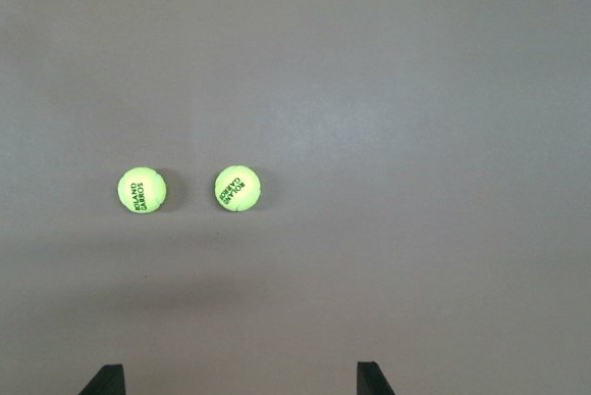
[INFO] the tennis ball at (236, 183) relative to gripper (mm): 29 to the left, 74 up, 412 forward
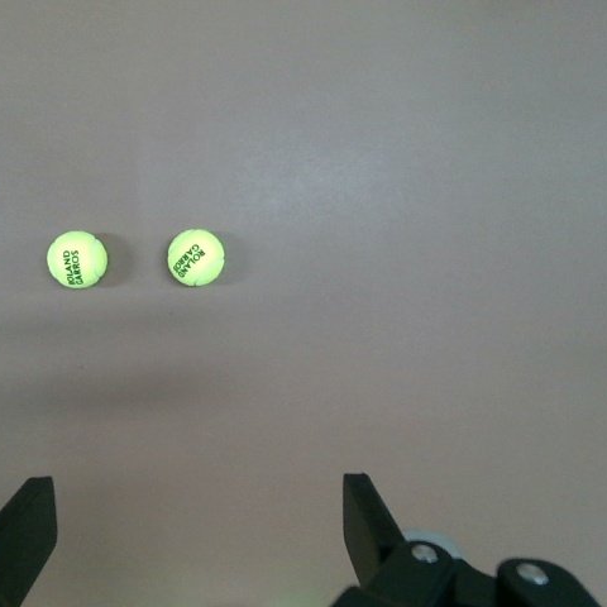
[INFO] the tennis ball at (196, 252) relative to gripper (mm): 26 to the left, 74 up, 411 forward
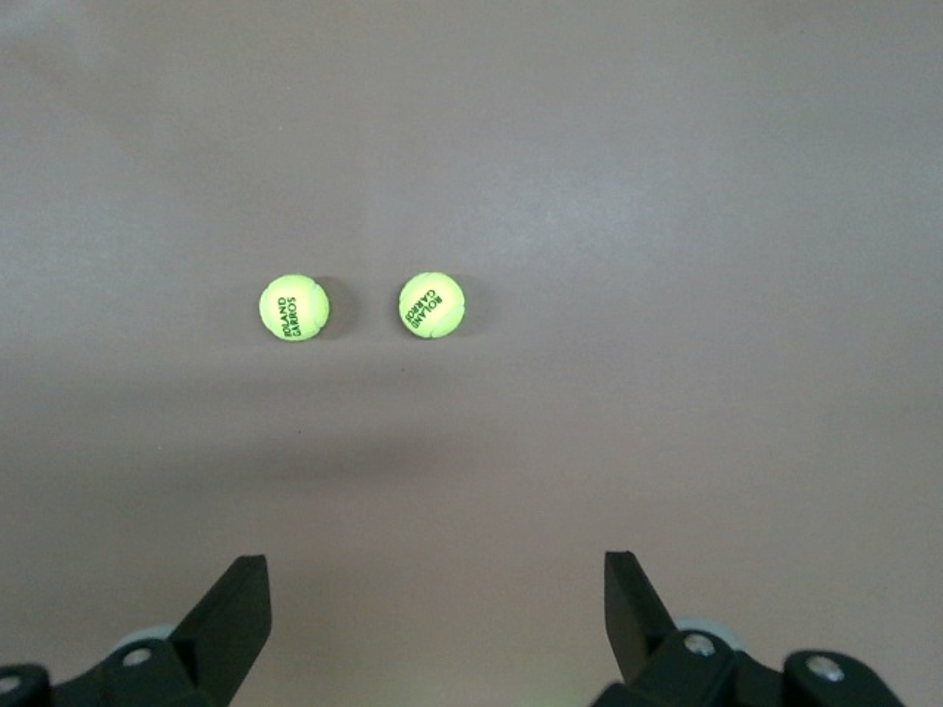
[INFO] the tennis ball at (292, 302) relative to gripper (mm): 166 to the left, 65 up, 412 forward
